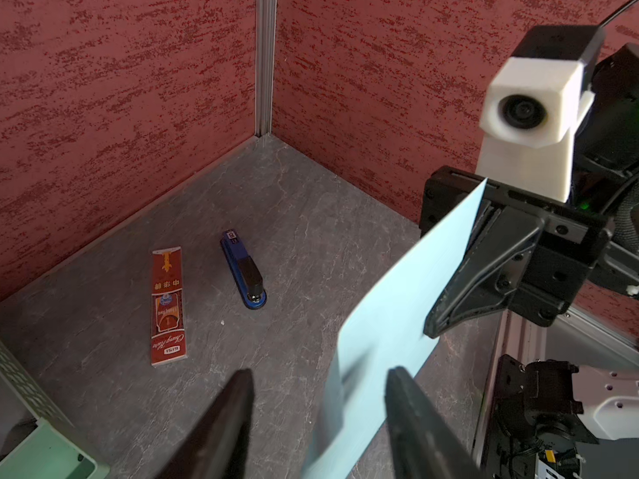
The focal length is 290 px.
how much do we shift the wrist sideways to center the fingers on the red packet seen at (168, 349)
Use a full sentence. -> For the fingers to line up with the red packet seen at (168, 349), the hand should shift 23.1 cm to the left.
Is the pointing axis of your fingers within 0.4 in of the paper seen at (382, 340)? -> no
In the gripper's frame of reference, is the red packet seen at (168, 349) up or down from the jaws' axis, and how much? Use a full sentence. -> In gripper coordinates, the vertical correction needed to align with the red packet seen at (168, 349) is 28.4 cm down.
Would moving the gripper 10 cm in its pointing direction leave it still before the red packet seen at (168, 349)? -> yes
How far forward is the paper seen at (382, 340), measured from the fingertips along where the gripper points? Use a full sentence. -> Only counting the approach direction, the paper seen at (382, 340) is forward of the fingertip plane by 1.9 cm.
